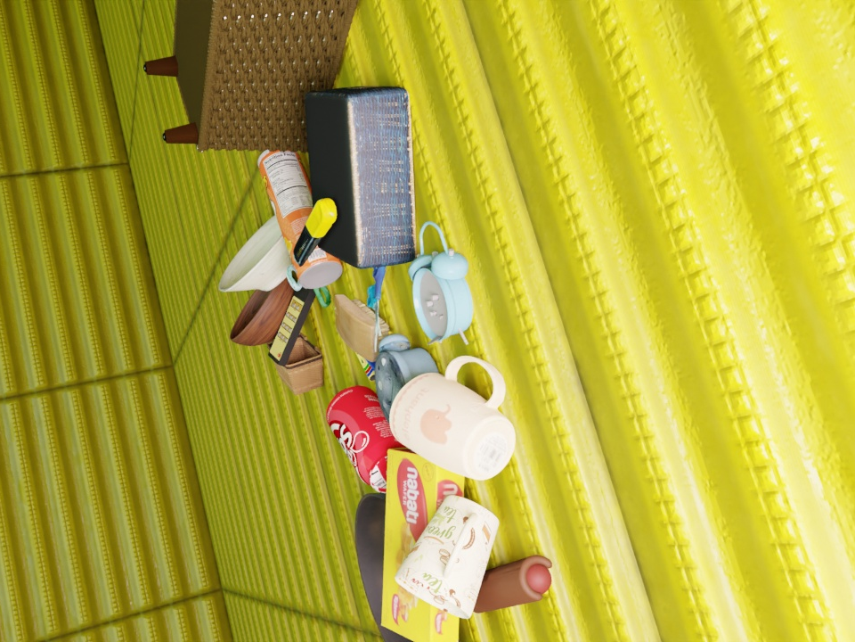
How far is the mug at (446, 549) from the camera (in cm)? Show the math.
Edges: (480, 504), (430, 605)
Actual span across the view ≈ 10.9 cm
Span in pixels = sqrt((480 - 430)^2 + (605 - 504)^2) = 113 px
Focal length ≈ 820 px
Distance = focal length * actual span / span in pixels = 820 * 10.9 / 113 = 79.1 cm
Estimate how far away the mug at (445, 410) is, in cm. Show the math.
Edges: (389, 426), (513, 426)
Actual span across the view ≈ 11.9 cm
Span in pixels = 513 - 389 = 124 px
Distance = focal length * actual span / span in pixels = 820 * 11.9 / 124 = 78.7 cm
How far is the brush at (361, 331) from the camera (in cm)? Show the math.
Edges: (333, 297), (381, 338)
Actual span across the view ≈ 7.9 cm
Span in pixels = sqrt((381 - 333)^2 + (338 - 297)^2) = 63 px
Distance = focal length * actual span / span in pixels = 820 * 7.9 / 63 = 102.8 cm
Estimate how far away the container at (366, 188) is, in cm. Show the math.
Edges: (356, 87), (366, 268)
Actual span across the view ≈ 20.2 cm
Span in pixels = sqrt((366 - 356)^2 + (268 - 87)^2) = 181 px
Distance = focal length * actual span / span in pixels = 820 * 20.2 / 181 = 91.5 cm
